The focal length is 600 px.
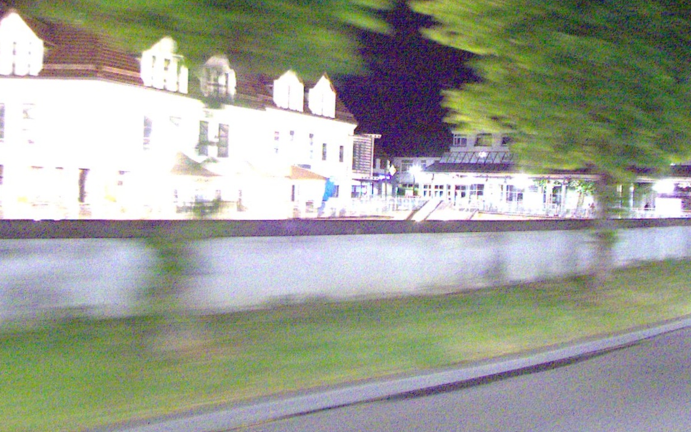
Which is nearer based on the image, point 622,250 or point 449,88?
point 449,88

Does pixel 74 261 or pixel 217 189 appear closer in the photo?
pixel 217 189

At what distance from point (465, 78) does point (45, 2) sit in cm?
700

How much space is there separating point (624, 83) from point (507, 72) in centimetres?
234

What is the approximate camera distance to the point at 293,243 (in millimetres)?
7658

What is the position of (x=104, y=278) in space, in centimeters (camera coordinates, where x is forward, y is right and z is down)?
(623, -259, 64)

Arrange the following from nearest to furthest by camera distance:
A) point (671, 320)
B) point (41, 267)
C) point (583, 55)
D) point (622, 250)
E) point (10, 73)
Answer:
1. point (41, 267)
2. point (583, 55)
3. point (671, 320)
4. point (622, 250)
5. point (10, 73)

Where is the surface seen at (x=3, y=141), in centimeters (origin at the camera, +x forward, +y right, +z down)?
(2992, -1794, -376)

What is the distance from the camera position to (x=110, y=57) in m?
30.4

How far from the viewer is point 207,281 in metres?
6.99

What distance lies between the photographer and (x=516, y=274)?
34.7 ft

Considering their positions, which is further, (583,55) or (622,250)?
(622,250)

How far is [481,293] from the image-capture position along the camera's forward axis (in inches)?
332

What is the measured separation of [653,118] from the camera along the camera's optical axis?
749 centimetres

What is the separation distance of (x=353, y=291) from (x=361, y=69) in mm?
3211

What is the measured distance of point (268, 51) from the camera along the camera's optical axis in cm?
475

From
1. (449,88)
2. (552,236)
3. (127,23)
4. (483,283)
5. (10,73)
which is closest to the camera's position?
(127,23)

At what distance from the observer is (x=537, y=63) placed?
755 centimetres

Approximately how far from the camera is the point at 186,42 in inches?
196

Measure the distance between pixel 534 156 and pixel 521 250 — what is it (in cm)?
163

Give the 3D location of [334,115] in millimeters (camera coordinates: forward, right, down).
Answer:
(48185, -976, -7864)

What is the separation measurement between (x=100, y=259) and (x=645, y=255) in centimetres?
1224

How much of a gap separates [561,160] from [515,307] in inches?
204
